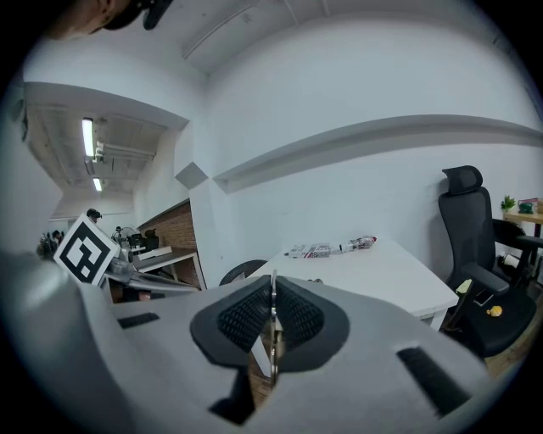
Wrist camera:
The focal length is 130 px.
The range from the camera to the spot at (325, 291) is 3in.
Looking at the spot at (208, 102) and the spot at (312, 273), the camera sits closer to the spot at (312, 273).
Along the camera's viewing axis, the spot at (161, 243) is 94in out.
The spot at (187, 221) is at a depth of 67in.
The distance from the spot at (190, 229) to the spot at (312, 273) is 70in.
